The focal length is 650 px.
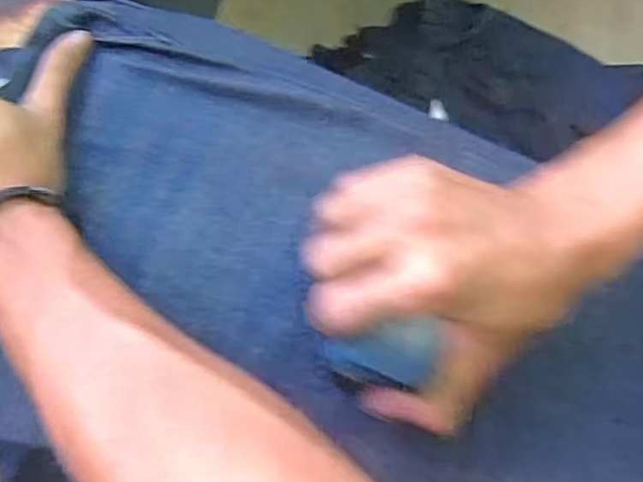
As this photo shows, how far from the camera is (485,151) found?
41.3cm

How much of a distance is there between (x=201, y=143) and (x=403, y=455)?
0.195m

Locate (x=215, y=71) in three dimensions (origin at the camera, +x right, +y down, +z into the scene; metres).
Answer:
(-0.065, -0.104, 0.383)

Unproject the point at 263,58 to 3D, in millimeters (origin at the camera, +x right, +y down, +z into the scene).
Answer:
(-37, -116, 399)

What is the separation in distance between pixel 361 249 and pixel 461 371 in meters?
0.070

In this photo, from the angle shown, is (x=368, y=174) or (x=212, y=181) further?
(x=212, y=181)

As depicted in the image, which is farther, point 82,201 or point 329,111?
point 329,111

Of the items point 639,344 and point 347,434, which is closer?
point 347,434

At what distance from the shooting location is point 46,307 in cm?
26.3

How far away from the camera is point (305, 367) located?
1.200 ft

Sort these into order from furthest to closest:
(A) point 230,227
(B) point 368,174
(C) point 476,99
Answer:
(C) point 476,99
(A) point 230,227
(B) point 368,174

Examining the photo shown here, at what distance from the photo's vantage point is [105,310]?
0.845 ft

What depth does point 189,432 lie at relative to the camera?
0.212 metres

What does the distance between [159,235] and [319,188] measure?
9.7cm

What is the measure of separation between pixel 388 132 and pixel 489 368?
5.78 inches

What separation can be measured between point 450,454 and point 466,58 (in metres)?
0.886

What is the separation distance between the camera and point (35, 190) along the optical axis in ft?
1.021

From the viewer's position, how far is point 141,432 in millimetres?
218

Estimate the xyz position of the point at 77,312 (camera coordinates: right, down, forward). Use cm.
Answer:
(-9.7, 2.7, 25.8)

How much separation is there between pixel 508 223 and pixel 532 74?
3.002 ft

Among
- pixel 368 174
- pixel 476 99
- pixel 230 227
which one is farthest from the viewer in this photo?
pixel 476 99

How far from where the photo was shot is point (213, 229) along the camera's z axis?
0.370m

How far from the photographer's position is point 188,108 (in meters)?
0.380
